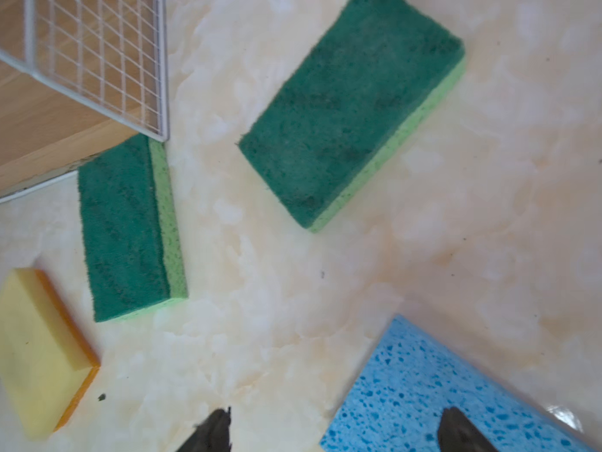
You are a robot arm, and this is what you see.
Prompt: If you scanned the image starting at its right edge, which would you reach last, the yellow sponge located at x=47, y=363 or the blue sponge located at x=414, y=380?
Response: The yellow sponge

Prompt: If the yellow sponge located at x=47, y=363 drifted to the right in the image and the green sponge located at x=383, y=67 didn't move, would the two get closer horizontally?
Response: Yes

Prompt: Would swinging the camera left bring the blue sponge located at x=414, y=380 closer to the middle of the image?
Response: No

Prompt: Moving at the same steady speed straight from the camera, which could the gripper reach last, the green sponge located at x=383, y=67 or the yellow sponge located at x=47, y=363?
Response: The yellow sponge

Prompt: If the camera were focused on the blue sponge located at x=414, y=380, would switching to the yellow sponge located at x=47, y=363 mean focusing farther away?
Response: Yes

